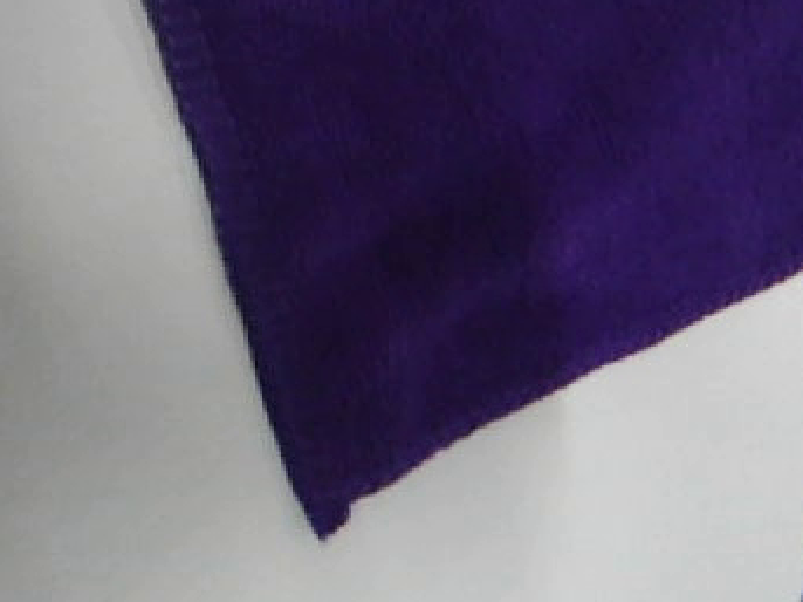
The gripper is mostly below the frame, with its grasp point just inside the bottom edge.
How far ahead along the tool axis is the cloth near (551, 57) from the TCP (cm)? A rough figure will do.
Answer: 6 cm
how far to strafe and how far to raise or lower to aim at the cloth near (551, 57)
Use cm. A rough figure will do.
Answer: 3 cm right, 4 cm up
